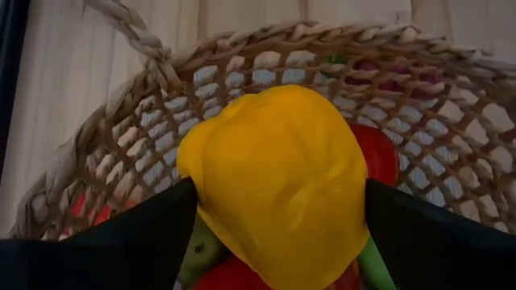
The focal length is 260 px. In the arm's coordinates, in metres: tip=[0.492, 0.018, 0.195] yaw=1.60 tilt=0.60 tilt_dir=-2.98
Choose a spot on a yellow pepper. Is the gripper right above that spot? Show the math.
Yellow pepper: at (278, 174)
Spot straight below the gripper: (284, 192)
Error right in the picture ≈ -0.001 m
Error up in the picture ≈ 0.004 m
Picture right, in the arm's axes = (cos(yaw), sin(yaw)) = (cos(1.60), sin(1.60)) = (-0.029, 1.000)
Picture up, in the arm's axes = (-sin(yaw), cos(yaw)) = (-1.000, -0.029)
Move = error right · picture right + error up · picture up = -0.001 · (-0.029, 1.000) + 0.004 · (-1.000, -0.029) = (-0.004, -0.001) m
New position = tip + move = (0.492, 0.018) + (-0.004, -0.001) = (0.488, 0.017) m
Distance to move = √((-0.004)² + (-0.001)²) = 0.004 m
Lined up (within 0.02 m)? 0.004 < 0.02, so yes
